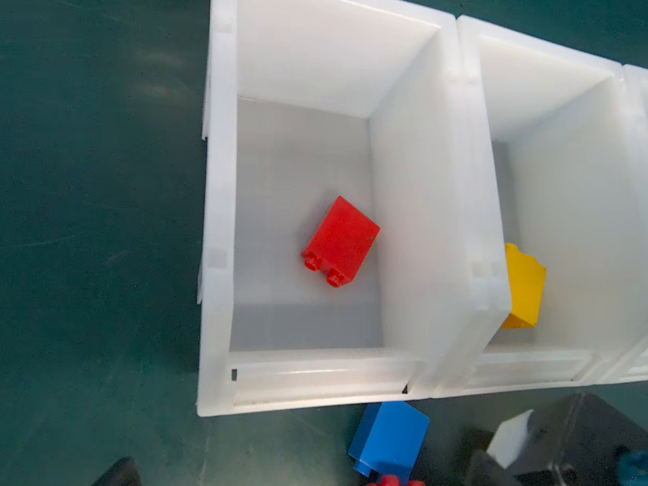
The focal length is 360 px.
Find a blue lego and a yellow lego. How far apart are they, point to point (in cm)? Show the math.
Blue lego: at (393, 426), depth ~ 20.1 cm
Yellow lego: at (526, 273), depth ~ 22.4 cm
Difference in the image plane ~ 11.8 cm
Depth difference = 22.4 - 20.1 = 2.3 cm
Distance = sqrt(difference in the image plane**2 + depth difference**2) = sqrt(11.8**2 + 2.3**2) = 12.0 cm
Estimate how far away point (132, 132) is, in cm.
20.2
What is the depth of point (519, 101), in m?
0.236
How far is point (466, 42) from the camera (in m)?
0.182
